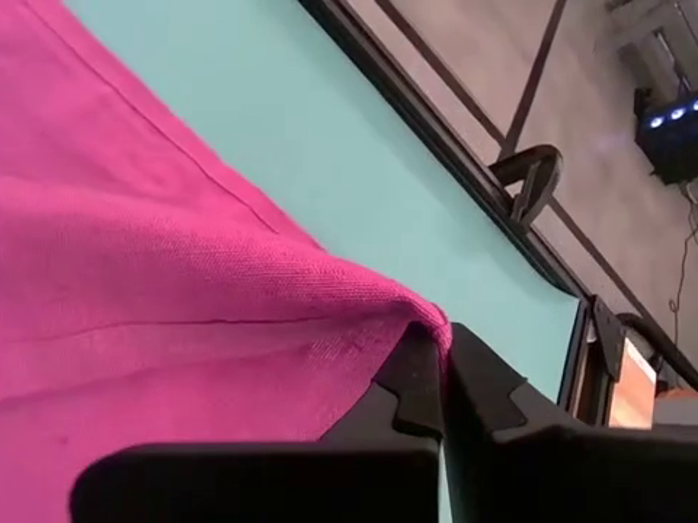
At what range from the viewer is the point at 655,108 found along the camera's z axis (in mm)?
3024

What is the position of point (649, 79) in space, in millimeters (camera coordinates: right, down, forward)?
(2064, -1256, 3083)

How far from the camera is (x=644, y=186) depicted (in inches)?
111.33

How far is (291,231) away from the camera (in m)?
0.273

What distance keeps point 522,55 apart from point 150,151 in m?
2.287

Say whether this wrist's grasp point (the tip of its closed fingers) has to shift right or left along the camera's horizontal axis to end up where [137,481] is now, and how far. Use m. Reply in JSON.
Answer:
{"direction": "left", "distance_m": 0.034}

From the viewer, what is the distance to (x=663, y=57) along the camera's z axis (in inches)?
115.64

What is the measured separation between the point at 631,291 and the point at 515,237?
95.47 inches

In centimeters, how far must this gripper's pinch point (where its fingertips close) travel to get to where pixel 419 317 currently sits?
0.6

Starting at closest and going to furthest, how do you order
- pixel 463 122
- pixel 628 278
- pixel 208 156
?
pixel 208 156
pixel 463 122
pixel 628 278

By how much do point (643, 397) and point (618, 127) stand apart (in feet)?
9.082

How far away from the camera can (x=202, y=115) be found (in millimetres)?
258

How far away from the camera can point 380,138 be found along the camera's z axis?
335 mm

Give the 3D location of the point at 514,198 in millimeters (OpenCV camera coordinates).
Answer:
(144, -55, 402)

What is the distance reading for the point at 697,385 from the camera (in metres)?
2.601

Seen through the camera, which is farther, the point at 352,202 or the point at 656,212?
the point at 656,212

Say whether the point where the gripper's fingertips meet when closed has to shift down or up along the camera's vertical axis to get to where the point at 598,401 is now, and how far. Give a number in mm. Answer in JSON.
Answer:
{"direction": "down", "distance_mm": 108}

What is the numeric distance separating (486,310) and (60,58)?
303 millimetres

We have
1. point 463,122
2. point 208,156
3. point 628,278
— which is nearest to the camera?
point 208,156

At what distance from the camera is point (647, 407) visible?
49.3cm

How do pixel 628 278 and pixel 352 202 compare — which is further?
pixel 628 278

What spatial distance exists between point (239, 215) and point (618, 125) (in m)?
3.101

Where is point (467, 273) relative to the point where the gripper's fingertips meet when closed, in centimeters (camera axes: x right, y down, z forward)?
(7.2, -0.9, 24.9)

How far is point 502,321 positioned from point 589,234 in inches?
84.92

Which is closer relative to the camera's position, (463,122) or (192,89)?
(192,89)

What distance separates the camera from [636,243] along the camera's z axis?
100.68 inches

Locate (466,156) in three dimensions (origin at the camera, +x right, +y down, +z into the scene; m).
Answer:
(0.094, -0.084, 0.372)
